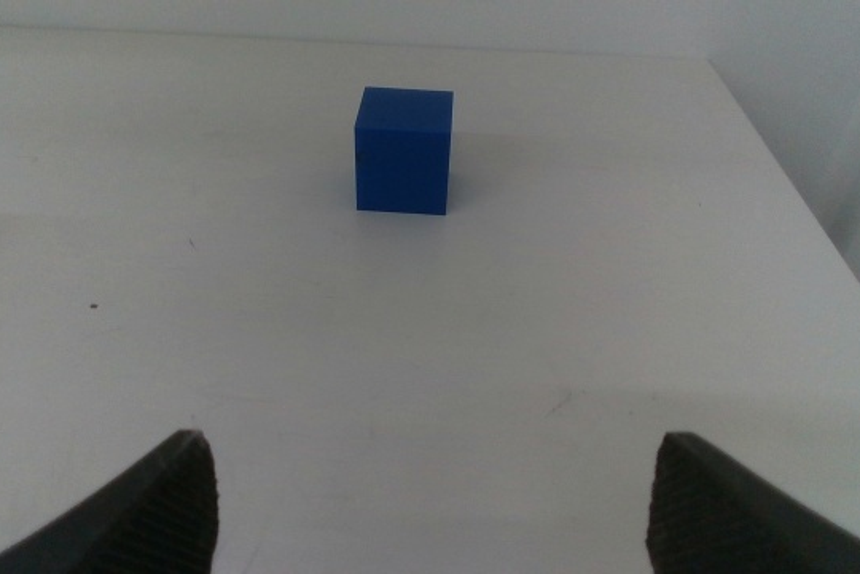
does the blue cube at (403,147) fall within 36 cm of gripper tips

Yep

